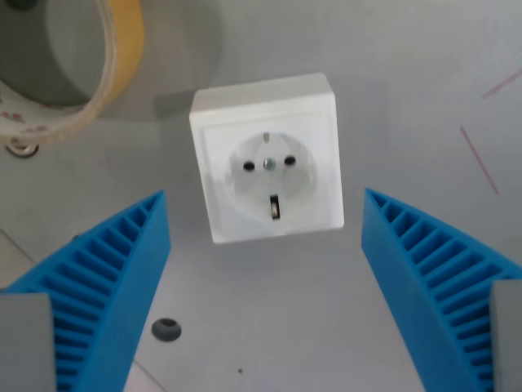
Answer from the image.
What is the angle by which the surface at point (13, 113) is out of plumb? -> 1 degree
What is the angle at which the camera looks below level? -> 67 degrees
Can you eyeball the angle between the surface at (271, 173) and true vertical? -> 80 degrees
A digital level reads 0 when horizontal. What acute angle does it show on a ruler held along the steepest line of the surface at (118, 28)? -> 89 degrees
